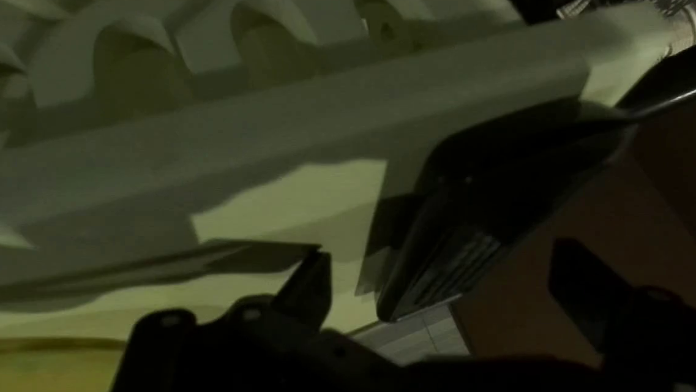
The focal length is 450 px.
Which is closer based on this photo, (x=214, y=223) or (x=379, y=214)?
(x=214, y=223)

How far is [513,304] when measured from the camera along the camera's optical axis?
2.088m

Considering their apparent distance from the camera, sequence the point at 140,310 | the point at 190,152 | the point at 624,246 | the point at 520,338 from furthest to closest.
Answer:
the point at 624,246 → the point at 520,338 → the point at 140,310 → the point at 190,152

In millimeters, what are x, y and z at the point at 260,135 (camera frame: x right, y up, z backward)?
(-19, 13, -96)

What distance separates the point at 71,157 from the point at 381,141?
65 millimetres

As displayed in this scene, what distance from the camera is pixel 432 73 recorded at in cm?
10.6

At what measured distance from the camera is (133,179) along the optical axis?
90 millimetres

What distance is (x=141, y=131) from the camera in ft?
0.304

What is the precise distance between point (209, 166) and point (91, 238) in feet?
0.105

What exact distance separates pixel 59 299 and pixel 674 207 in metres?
2.822

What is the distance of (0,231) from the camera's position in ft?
0.285

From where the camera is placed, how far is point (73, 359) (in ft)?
0.463

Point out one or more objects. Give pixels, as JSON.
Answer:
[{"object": "remote", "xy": [491, 207]}, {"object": "yellow dish", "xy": [32, 379]}]

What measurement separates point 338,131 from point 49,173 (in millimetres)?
57

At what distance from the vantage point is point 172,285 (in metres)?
0.135

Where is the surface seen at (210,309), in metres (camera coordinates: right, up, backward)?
(-0.050, -0.041, -0.163)

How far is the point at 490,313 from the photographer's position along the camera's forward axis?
2.089 m

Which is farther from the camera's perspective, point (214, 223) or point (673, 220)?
point (673, 220)
